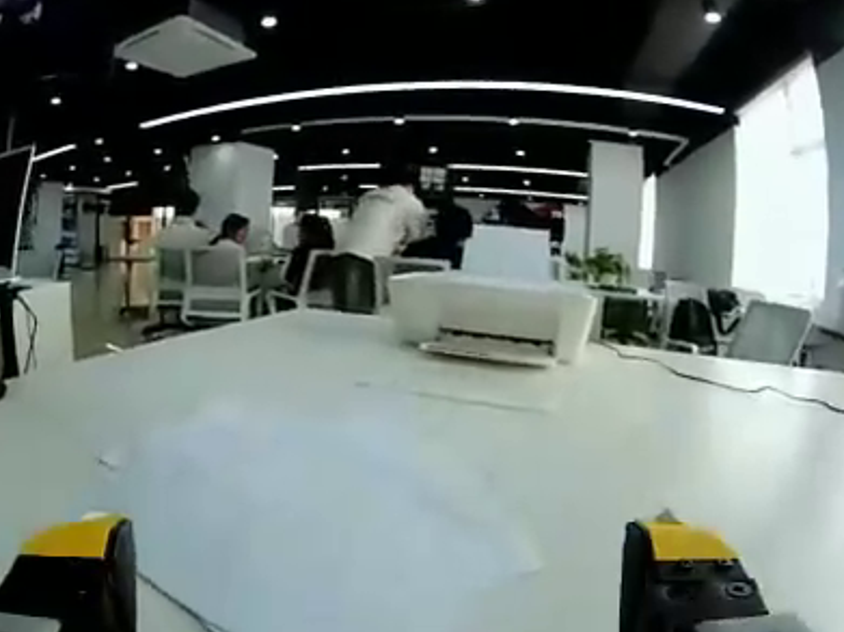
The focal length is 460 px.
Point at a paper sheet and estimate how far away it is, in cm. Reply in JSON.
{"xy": [339, 542], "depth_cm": 29.9}
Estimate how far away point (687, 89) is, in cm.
331.8
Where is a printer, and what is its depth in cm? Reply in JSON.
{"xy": [450, 313], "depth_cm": 93.5}
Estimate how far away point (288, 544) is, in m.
0.291
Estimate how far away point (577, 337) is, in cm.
82.7
